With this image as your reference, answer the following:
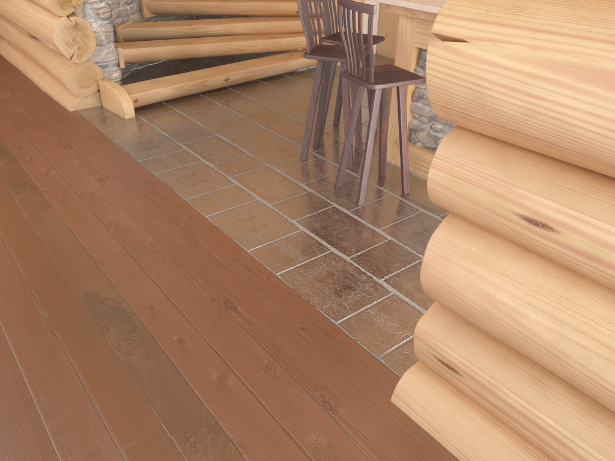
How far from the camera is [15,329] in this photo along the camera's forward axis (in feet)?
8.60

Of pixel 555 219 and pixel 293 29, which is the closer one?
pixel 555 219

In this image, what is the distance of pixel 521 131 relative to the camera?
4.96ft

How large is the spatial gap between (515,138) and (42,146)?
4167 millimetres

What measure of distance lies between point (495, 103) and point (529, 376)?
95 cm

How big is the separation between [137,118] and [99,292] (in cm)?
274

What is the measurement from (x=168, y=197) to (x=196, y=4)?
3673mm

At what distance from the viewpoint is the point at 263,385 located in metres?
2.35

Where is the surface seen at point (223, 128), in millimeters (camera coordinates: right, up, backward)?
(-783, 957, -4978)

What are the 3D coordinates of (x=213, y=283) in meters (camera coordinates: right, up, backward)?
(-0.52, -0.30, -2.96)

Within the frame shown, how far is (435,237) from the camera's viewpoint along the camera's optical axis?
191 cm

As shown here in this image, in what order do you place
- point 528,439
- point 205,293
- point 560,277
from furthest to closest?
point 205,293
point 528,439
point 560,277

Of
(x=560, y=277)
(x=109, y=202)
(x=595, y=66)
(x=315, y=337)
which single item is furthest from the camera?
(x=109, y=202)

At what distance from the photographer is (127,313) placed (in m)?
2.74

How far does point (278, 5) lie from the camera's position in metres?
6.56

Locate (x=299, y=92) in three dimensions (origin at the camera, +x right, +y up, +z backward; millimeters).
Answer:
(-91, 1547, -5954)

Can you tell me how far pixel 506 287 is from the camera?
67.2 inches

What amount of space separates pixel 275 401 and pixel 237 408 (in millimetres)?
161

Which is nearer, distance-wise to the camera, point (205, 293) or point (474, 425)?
point (474, 425)

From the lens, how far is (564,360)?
159 centimetres

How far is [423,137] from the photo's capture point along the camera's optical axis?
4056 mm

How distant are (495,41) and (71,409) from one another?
2.10 metres

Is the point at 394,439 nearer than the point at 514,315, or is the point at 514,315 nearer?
the point at 514,315
